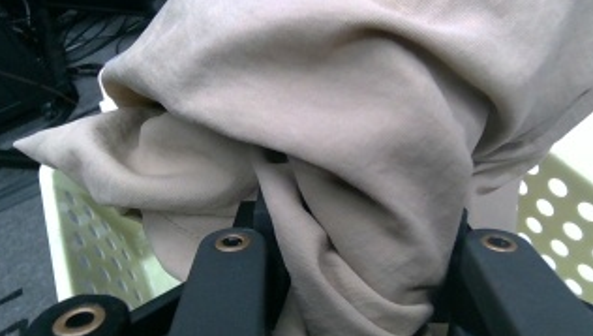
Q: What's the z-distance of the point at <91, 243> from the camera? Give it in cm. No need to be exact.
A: 22 cm.
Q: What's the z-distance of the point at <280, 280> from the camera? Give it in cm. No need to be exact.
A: 8 cm.
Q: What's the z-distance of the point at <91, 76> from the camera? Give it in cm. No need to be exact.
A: 157 cm.
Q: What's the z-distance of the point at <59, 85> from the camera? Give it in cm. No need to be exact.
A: 143 cm.
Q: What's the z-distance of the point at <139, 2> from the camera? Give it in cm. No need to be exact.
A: 156 cm.
